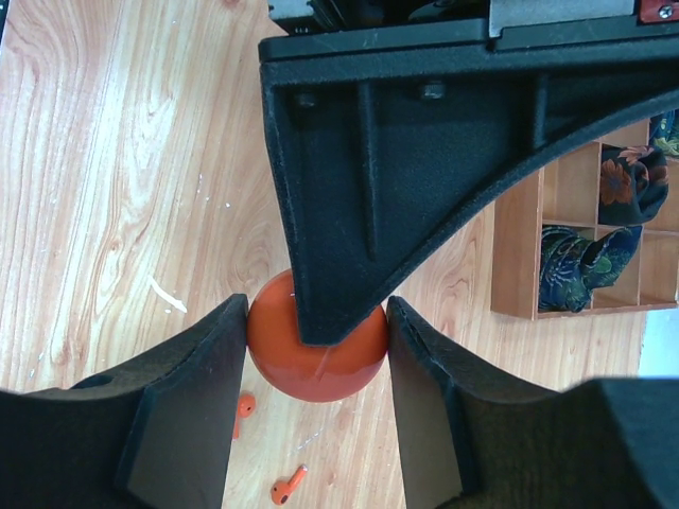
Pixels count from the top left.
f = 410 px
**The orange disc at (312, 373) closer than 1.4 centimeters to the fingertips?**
no

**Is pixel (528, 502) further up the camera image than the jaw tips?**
no

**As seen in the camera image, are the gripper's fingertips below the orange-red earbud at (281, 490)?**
no

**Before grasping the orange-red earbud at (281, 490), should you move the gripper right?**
no

